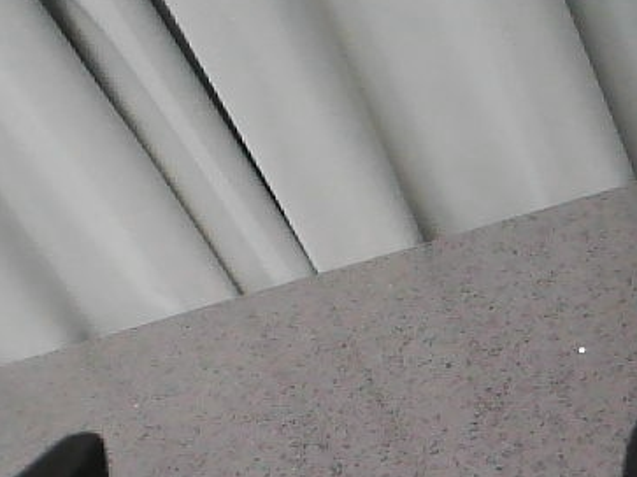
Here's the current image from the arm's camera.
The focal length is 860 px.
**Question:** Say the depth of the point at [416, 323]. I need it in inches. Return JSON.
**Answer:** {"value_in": 23.1}

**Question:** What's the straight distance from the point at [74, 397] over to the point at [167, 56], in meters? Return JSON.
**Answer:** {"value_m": 0.291}

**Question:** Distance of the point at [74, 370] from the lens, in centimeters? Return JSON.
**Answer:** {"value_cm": 76.6}

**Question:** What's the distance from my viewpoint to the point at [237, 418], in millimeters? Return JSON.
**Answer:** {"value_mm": 588}

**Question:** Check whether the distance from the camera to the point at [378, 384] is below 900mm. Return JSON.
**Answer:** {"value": true}

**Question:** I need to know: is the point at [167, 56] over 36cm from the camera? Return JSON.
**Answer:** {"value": true}

